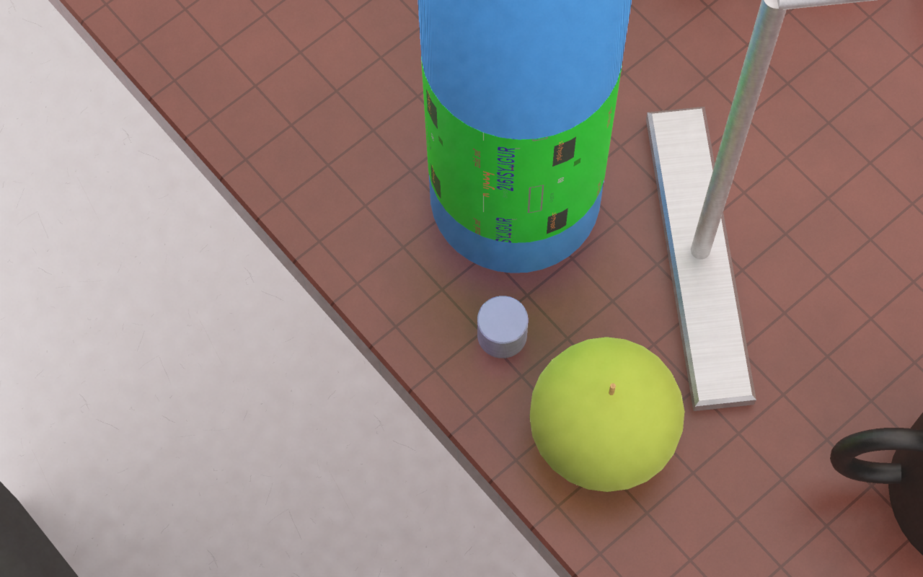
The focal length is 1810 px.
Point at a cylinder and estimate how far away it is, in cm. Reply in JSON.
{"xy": [502, 327], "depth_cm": 88.1}
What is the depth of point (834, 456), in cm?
82.3
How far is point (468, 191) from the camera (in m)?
0.839
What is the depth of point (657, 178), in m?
0.926
